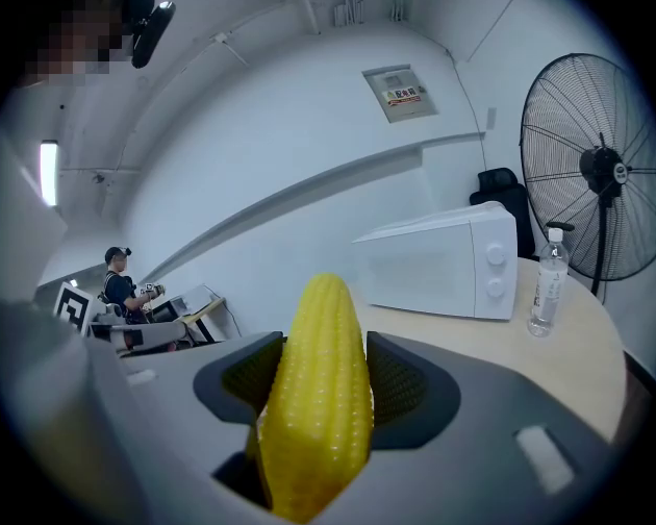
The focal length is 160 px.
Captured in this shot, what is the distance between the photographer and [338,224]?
51.08 inches

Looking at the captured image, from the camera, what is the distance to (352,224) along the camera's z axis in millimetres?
1277

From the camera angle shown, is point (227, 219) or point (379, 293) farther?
point (227, 219)

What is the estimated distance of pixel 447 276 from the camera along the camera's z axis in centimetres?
33.0

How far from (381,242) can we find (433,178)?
1072 millimetres

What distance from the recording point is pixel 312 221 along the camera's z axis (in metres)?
1.328

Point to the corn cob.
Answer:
(318, 415)

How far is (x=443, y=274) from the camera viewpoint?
1.105ft

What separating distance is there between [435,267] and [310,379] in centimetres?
39.7

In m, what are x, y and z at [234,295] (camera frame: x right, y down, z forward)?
(-1.109, 0.396, 1.689)

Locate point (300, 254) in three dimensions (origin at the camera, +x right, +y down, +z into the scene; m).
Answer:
(-0.253, -0.072, 1.419)

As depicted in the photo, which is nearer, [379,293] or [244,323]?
[379,293]

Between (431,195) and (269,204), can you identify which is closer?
(431,195)

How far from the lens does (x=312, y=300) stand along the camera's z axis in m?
0.102

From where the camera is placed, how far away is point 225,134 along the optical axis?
3.541 feet

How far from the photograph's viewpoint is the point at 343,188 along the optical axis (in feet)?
4.002

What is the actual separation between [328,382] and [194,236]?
206.4cm

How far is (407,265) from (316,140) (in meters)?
1.153
